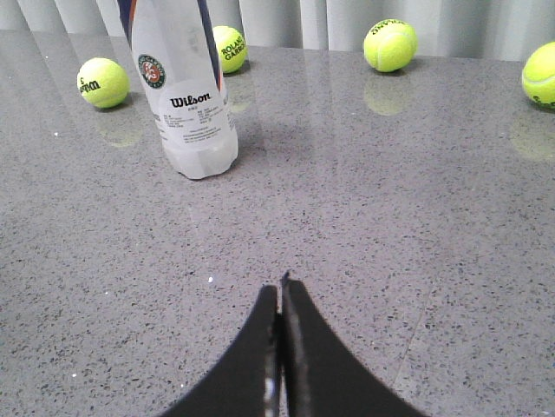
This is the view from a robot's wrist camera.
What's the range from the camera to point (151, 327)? 11.6 inches
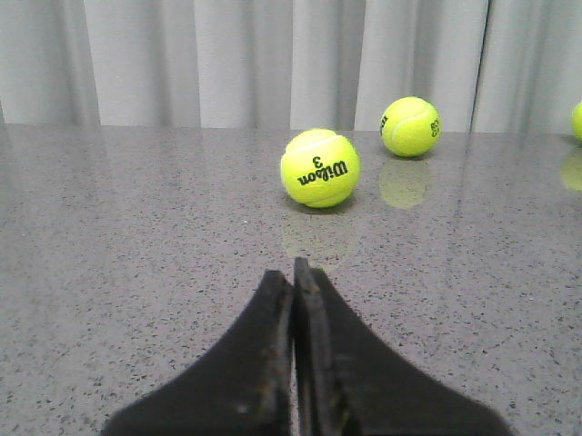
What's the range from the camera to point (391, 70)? 24.8 inches
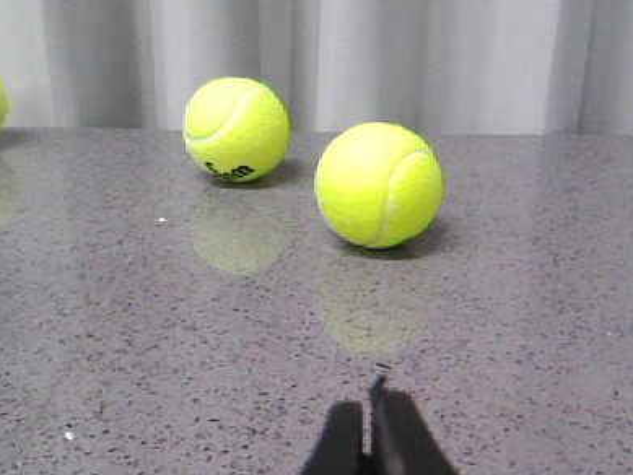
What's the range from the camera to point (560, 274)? 16.0 inches
